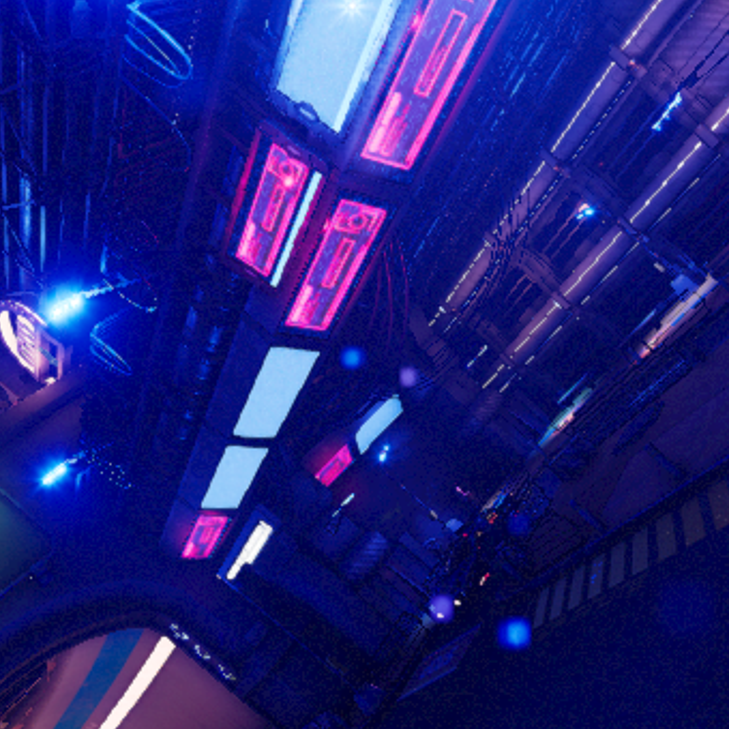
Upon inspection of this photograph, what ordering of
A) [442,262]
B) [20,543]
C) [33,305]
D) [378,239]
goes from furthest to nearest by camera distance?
1. [442,262]
2. [33,305]
3. [20,543]
4. [378,239]

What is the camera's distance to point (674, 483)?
14.4m

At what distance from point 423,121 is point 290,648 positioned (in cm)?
2182

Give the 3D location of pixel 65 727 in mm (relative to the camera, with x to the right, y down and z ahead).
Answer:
(-17546, 21523, 39080)

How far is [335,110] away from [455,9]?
2.60 meters

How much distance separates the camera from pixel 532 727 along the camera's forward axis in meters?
11.6

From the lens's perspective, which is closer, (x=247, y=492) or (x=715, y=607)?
(x=715, y=607)

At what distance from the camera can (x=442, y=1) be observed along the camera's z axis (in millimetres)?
11949

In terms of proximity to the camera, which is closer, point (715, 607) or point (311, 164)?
point (715, 607)

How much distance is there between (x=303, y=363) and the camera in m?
18.9

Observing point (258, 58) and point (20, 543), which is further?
point (20, 543)

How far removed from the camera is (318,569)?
27.7 meters

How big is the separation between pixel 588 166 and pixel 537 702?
26173 mm

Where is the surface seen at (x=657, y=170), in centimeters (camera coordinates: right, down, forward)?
(1282, -818, 3051)

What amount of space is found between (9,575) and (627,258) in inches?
1147

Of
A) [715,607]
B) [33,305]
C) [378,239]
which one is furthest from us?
[33,305]

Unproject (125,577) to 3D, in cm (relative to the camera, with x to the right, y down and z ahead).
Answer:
(-950, 870, 2740)

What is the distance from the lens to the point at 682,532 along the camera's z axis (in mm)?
12547

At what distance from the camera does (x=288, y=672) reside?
26.8 meters

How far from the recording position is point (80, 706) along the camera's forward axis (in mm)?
37971

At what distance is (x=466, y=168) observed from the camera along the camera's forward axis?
2702 centimetres

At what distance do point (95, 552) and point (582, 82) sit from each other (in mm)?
28080

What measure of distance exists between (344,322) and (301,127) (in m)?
4.95
